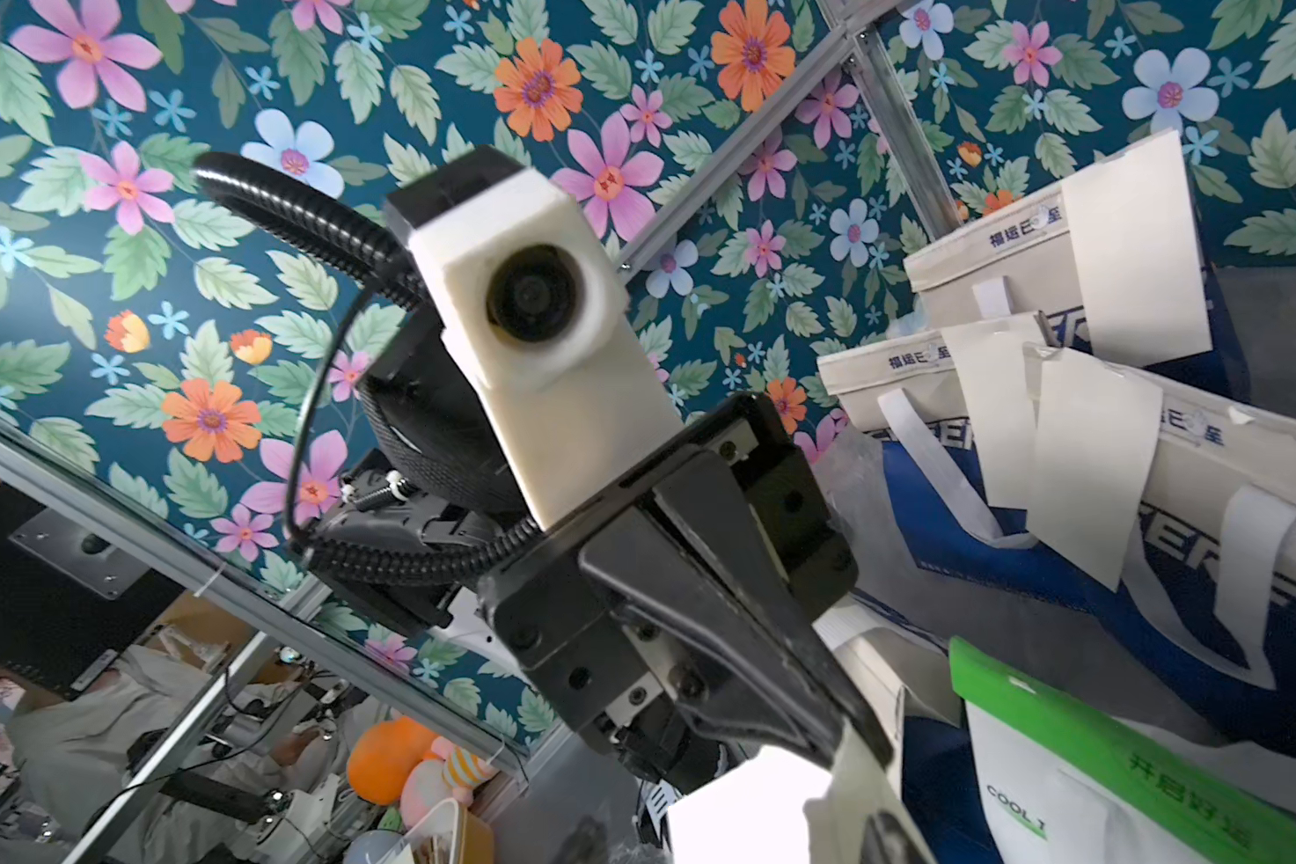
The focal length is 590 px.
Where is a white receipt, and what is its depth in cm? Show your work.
Position in the image: (1096, 430)
Edge pixels: (1034, 462), (1146, 478)
Apparent size = √((1146 − 1034)² + (478 − 462)²) = 113 px
True size ≈ 6.5 cm
Distance = focal length × true size ÷ apparent size = 590 × 6.5 ÷ 113 = 33.9 cm
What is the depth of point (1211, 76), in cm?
54.9
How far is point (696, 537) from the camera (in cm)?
14.3
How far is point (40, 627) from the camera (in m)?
0.728
